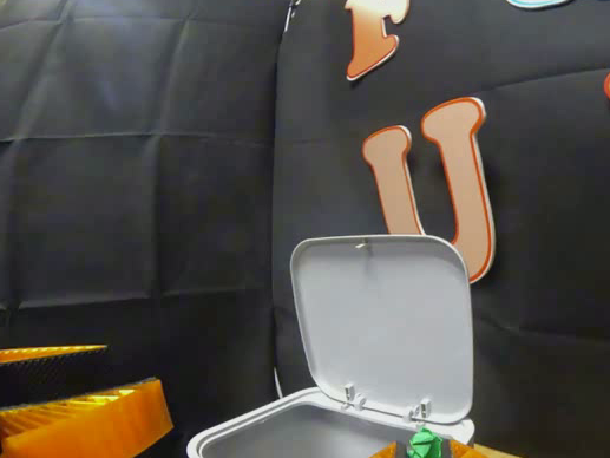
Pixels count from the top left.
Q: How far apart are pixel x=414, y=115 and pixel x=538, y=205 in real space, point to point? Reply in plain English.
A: Roughly 28.0 cm in a straight line.
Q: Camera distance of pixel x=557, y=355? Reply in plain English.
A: 38.9 cm.
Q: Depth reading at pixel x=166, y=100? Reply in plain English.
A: 88.1 cm, roughly.
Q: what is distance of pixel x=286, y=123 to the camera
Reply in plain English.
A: Close to 97.6 cm.
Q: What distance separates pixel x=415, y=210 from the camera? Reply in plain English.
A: Approximately 59.5 cm.
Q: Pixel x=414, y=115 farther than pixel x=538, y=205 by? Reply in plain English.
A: It's 17.9 cm farther away.
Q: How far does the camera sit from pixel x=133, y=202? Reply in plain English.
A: Approximately 88.3 cm.
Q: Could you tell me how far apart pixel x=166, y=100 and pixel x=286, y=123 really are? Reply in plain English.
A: It comes to 32.9 cm.
